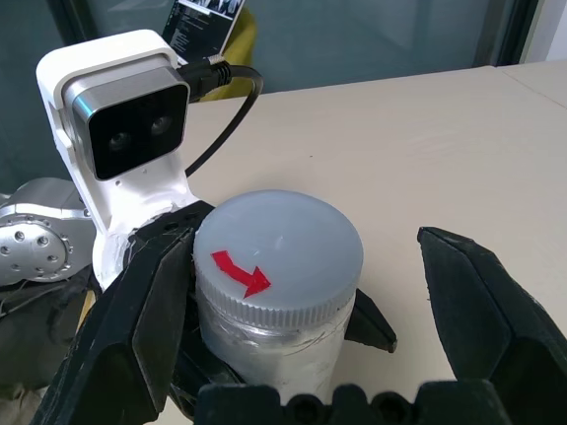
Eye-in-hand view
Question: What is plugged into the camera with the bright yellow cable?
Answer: The cable plugged into the camera is black, not yellow, and what it connects to at the other end isn't clear.

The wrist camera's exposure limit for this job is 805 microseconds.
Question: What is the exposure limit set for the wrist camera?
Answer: The exposure limit is 805 microseconds.

Question: Estimate how far from the lens point [233, 331] is.
Answer: 0.115m

Question: Need depth of the red arrow near [233, 270] from the camera.
Answer: 0.112m

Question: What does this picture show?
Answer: A robot gripper with black fingers is around a lidded container marked with a red arrow, with a camera in a white mount beside it and a pale tabletop behind.

Question: Is point [215, 37] less than 0.3m out from the lens? Write 1 for yes and 0 for no.
Answer: 0

Question: I'd like the distance from the camera to point [295, 318].
Answer: 0.105m

